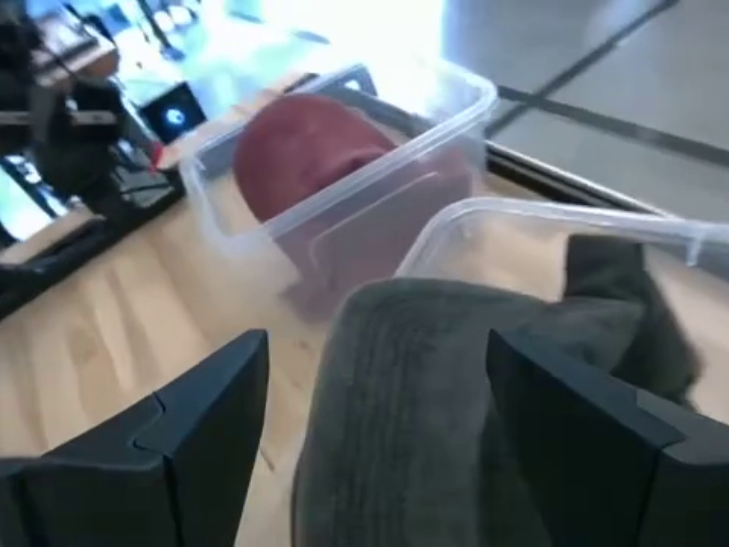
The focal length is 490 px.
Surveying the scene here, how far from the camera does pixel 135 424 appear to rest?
66 mm

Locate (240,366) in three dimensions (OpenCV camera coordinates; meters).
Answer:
(-0.022, 0.016, 0.085)

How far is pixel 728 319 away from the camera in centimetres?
36.7

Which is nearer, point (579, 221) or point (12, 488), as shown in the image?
point (12, 488)

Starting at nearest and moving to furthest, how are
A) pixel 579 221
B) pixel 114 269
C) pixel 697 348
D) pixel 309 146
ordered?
pixel 579 221 < pixel 697 348 < pixel 309 146 < pixel 114 269

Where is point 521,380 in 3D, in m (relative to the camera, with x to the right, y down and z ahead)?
(0.028, 0.019, 0.090)

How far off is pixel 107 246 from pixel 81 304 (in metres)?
0.10

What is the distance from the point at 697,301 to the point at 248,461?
39.9 cm

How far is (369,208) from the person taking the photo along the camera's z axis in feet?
1.39

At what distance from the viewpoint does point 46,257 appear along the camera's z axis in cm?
68.0

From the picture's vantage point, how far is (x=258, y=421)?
3.87 inches

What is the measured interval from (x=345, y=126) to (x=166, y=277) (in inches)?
11.85

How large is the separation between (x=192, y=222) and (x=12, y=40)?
0.31 metres

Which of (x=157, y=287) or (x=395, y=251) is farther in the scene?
(x=157, y=287)

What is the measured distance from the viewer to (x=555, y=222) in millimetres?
282

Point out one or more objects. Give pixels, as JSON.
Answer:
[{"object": "grey hat", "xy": [468, 365]}]

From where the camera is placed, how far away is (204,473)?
70 mm

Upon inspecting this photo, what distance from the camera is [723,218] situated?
1.59 m
